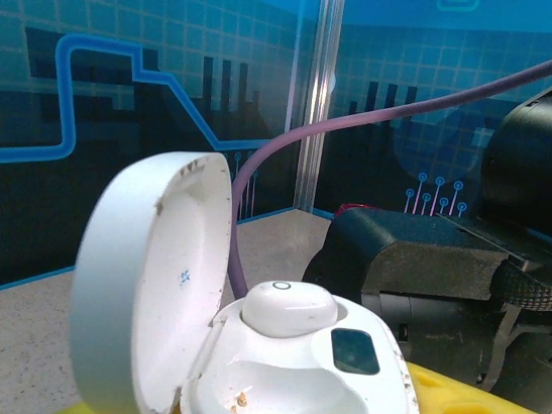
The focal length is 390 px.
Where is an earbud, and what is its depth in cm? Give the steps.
Pixel: (280, 308)
Opposite edges: (242, 309), (337, 309)
Size in pixels = 337 − 242 = 95 px
Physical size ≈ 2.0 cm
Depth = focal length × physical size / size in pixels = 390 × 2.0 / 95 = 8.2 cm
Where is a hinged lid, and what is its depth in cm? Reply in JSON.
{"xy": [154, 217], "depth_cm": 5.0}
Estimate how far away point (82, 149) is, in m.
0.53
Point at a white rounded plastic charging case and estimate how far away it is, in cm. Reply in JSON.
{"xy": [289, 381], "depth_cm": 6.5}
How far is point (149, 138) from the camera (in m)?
0.61
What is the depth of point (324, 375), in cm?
6.6
